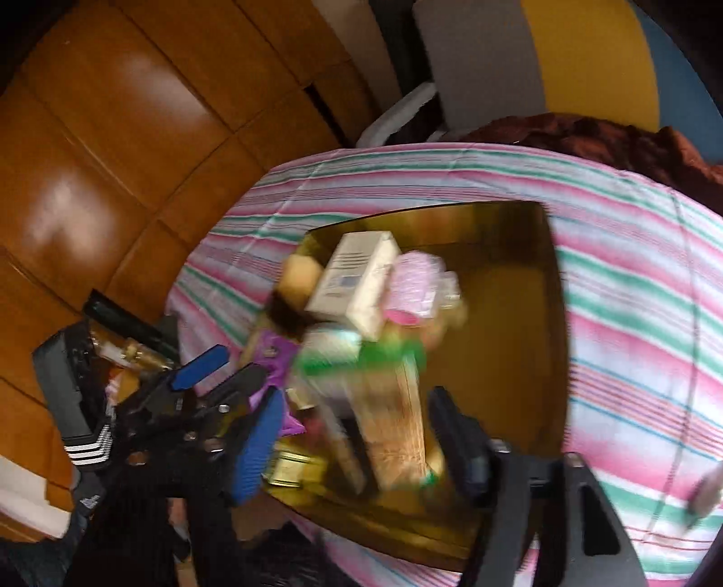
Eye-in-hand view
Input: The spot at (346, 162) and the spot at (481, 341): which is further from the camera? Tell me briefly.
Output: It's the spot at (346, 162).
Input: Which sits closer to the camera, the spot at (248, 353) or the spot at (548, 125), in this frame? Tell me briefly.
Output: The spot at (248, 353) is closer to the camera.
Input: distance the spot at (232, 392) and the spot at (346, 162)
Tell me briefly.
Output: Best guess: 0.520 m.
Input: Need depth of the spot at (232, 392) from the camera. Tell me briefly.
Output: I'd say 0.154 m.
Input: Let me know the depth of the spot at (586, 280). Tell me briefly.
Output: It's about 0.186 m away.
